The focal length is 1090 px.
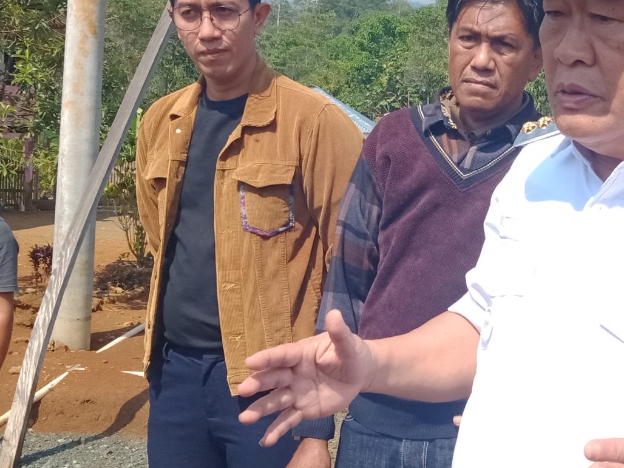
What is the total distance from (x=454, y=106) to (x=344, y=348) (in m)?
1.30

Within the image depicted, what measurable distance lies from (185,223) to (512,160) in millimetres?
1064

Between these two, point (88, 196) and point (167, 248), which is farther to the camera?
point (88, 196)

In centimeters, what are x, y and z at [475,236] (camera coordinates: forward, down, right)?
(291, 1, 44)

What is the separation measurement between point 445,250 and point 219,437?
0.90 m

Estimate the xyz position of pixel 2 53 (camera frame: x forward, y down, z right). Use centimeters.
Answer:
(1505, -238, -398)

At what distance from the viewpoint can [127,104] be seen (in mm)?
6909

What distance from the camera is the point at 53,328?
792 cm

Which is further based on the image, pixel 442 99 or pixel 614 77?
pixel 442 99

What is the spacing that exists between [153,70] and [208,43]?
3861mm

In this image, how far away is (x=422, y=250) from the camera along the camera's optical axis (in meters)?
2.96

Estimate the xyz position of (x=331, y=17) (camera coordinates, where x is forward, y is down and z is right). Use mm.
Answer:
(71506, -14164, 1311)

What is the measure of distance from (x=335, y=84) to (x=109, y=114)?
656 inches

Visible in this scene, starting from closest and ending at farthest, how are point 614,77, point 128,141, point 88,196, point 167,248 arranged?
point 614,77 → point 167,248 → point 88,196 → point 128,141

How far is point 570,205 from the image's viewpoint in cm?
187

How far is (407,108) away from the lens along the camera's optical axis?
3.15 m

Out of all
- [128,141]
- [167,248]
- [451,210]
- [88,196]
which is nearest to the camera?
[451,210]

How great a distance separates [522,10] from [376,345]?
129 centimetres

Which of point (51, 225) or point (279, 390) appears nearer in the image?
point (279, 390)

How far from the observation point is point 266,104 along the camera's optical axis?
11.1 ft

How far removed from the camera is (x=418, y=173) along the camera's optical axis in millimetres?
2985

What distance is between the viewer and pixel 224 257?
3298 millimetres

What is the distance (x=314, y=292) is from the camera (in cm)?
338
